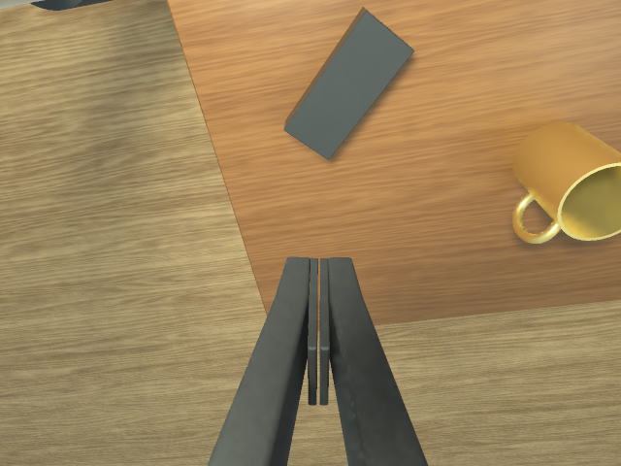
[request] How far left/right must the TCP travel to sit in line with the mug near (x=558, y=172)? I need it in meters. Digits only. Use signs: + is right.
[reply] 0.216
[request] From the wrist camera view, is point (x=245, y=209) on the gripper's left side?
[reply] yep
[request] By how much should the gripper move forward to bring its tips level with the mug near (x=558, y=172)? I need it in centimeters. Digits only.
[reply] 24.3
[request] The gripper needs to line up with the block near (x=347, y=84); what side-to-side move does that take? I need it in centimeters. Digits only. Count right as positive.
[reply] 2.5
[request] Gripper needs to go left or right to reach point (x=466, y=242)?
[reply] right
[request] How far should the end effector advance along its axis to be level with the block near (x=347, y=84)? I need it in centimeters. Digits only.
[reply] 28.7
